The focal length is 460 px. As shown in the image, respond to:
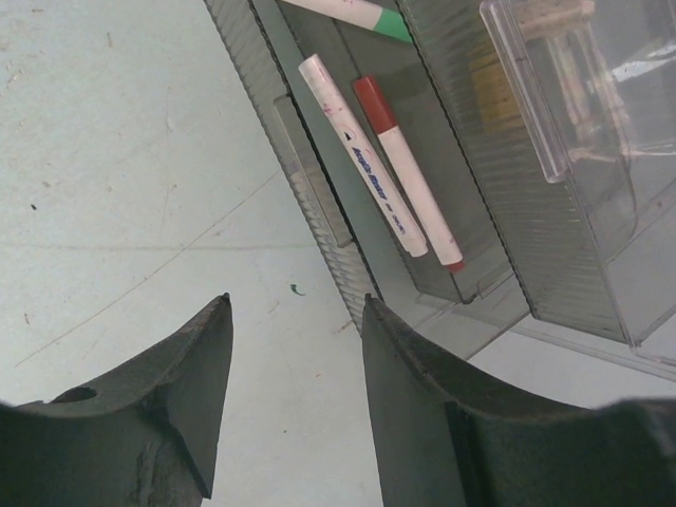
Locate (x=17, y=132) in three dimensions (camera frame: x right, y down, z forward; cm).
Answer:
(-17.4, -6.6, 23.1)

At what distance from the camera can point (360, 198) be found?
0.324m

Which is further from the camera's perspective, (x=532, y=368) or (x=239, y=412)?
(x=532, y=368)

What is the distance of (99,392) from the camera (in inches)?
2.80

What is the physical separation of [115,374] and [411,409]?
5.5 centimetres

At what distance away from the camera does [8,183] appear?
23.2 centimetres

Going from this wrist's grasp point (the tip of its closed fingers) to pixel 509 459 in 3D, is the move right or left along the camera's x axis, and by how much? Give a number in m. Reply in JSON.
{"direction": "right", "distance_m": 0.032}

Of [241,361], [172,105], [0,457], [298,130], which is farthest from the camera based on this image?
[241,361]

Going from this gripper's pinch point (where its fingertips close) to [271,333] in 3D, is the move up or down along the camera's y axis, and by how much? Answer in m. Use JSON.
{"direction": "down", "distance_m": 0.036}

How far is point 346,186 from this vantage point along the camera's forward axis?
31.8 centimetres

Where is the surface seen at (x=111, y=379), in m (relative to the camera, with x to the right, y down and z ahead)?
(-0.041, 0.023, 0.079)

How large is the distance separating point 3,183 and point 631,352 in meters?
0.318

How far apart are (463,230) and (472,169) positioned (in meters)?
0.068

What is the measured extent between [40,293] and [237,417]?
143 mm

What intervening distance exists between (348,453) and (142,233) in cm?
21.2

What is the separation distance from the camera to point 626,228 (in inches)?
10.55

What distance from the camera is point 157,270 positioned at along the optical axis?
26.8 cm

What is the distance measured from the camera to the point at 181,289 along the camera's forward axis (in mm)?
274

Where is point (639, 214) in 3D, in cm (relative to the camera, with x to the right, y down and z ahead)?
(17.2, -2.2, 27.2)

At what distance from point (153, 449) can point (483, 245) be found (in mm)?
255

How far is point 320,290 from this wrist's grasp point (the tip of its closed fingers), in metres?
0.165

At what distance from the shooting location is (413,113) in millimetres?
262

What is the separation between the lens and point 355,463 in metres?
0.335

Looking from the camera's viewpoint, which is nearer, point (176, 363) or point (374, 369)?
point (176, 363)

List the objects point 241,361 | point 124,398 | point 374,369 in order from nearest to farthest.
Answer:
point 124,398
point 374,369
point 241,361

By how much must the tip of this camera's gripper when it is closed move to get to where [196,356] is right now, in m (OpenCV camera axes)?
(-0.016, 0.004, -0.057)
